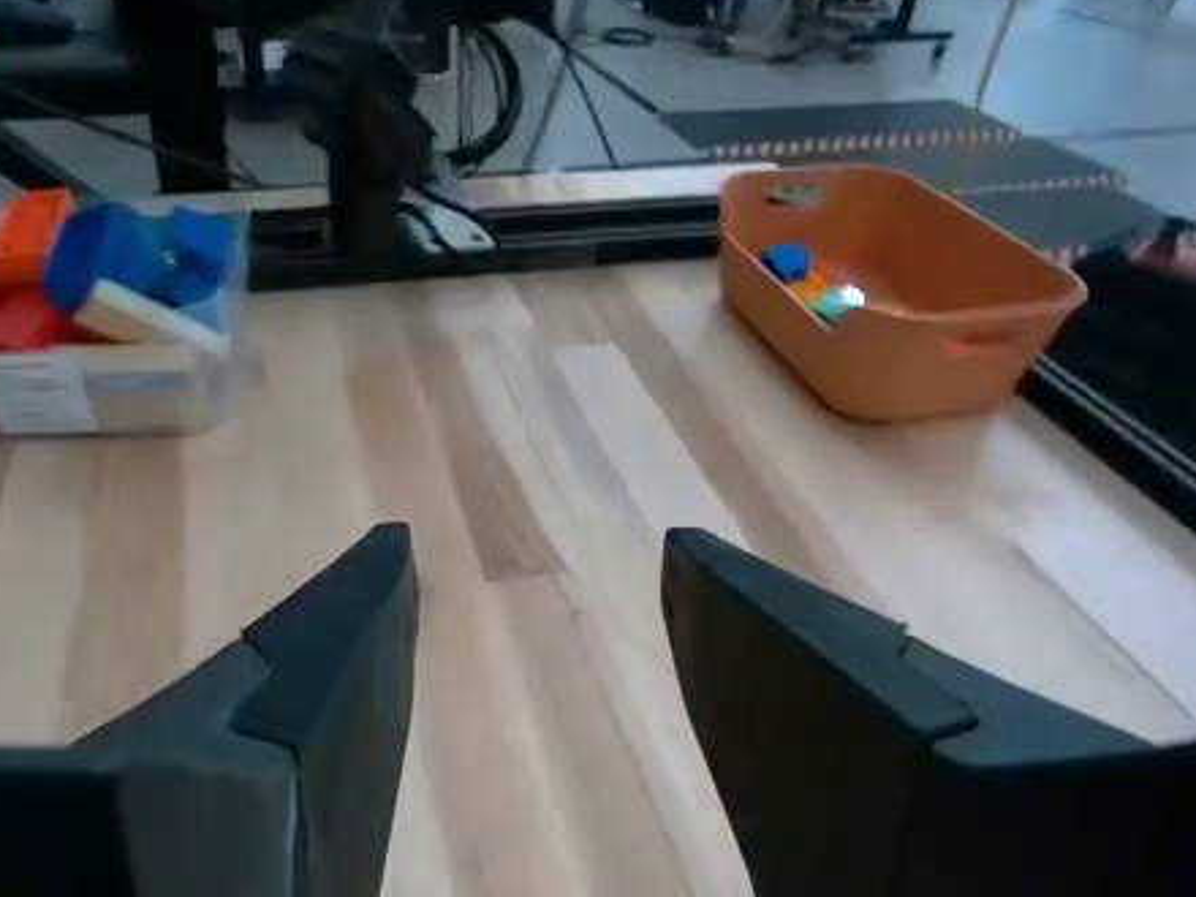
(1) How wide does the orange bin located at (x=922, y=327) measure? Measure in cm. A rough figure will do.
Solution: 21 centimetres.
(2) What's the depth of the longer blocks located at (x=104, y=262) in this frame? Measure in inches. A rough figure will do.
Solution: 18 inches.
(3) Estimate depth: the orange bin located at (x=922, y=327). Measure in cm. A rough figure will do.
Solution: 45 centimetres.
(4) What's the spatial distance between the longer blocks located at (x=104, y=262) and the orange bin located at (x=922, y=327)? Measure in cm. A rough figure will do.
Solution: 43 centimetres.
